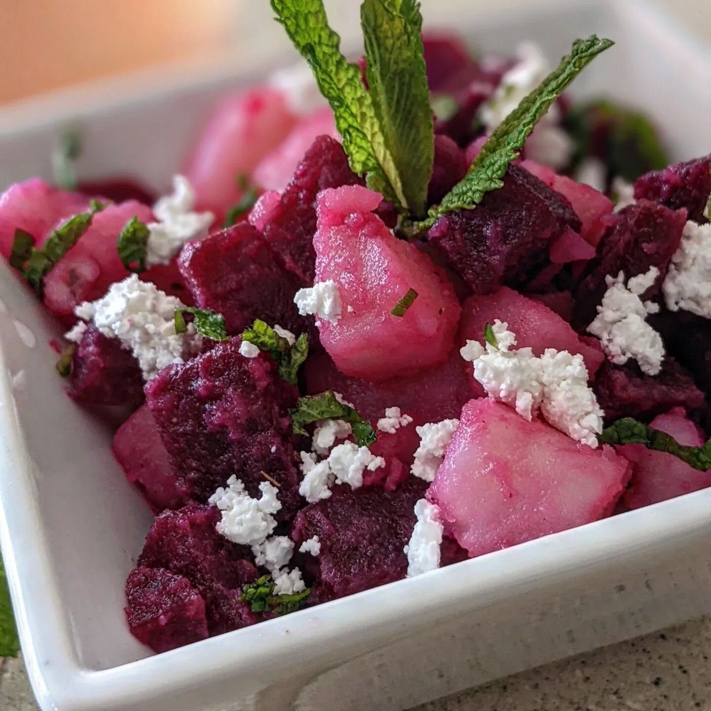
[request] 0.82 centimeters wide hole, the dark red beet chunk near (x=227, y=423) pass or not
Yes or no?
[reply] No.
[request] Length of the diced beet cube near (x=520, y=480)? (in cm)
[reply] Roughly 2.5 centimeters.
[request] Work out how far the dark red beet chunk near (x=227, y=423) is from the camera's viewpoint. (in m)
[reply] That's 0.172 meters.
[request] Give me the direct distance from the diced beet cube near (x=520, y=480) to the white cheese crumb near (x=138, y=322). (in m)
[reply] About 0.060 meters, straight-line.
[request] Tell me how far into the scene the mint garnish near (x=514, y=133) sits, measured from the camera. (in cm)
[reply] Roughly 17.4 centimeters.
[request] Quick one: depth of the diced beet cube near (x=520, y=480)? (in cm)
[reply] 16.2 centimeters, roughly.
